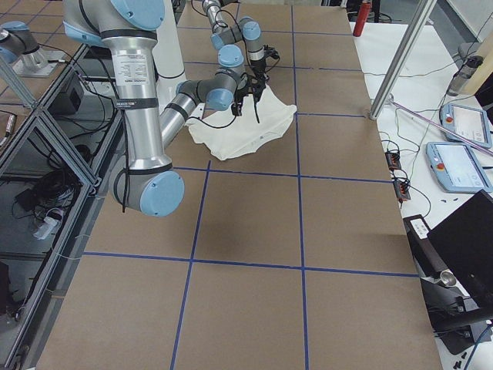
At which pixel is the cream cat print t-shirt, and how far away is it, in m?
(223, 136), 1.347 m
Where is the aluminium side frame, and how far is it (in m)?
(54, 146), 1.735 m
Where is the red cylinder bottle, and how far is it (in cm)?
(359, 26), 205.6 cm
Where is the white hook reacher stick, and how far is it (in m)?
(391, 99), 1.667 m
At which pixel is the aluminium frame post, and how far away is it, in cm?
(423, 12), 102.1 cm
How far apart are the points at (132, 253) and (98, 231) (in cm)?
17.1
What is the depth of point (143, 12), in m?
0.57
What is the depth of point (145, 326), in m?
0.90
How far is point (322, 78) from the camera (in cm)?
163.3
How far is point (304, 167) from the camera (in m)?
1.26
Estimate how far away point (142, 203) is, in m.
0.67
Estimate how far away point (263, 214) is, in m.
1.12
